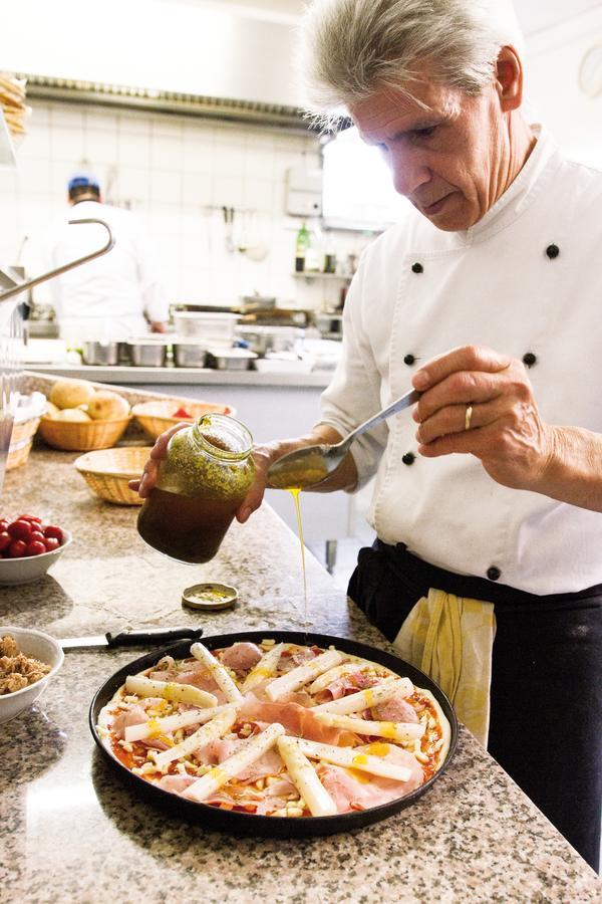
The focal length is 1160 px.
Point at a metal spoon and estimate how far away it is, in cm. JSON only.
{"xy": [326, 454], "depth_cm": 122.5}
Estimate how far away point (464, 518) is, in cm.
123.8
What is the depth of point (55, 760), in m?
0.994
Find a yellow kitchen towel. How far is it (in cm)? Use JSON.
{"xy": [454, 652], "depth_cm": 123.2}
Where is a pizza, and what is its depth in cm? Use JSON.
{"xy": [275, 728], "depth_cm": 100.4}
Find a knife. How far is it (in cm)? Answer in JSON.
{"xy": [131, 638], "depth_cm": 118.0}
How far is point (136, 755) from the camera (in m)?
0.981
